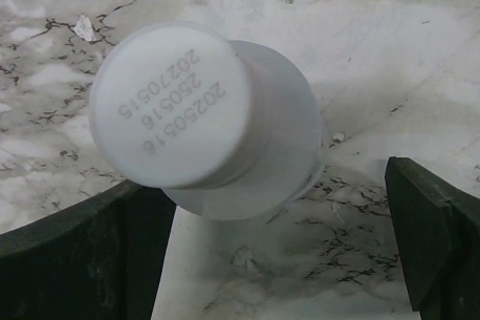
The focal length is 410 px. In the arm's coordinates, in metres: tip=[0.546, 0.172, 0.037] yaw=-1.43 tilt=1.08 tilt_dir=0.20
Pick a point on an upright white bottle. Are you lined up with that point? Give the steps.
Upright white bottle: pixel (206, 123)
Where the gripper would land if lowered vertically: (281, 165)
Gap right in the image ≈ 0.001 m
Gap up in the image ≈ 0.000 m
Image right, in the arm's axes = (cos(yaw), sin(yaw)) = (cos(-1.43), sin(-1.43)) = (0.140, -0.990)
Image up, in the arm's axes = (-sin(yaw), cos(yaw)) = (0.990, 0.140)
Move = gap right * image right + gap up * image up = 0.001 * (0.140, -0.990) + 0.000 * (0.990, 0.140) = (0.000, -0.001) m
Target = tip + move = (0.546, 0.172) + (0.000, -0.001) = (0.546, 0.171) m
Length of the move = sqrt(0.000^2 + (-0.001)^2) = 0.001 m
Lined up (within 0.02 m)? 0.001 < 0.02, so yes
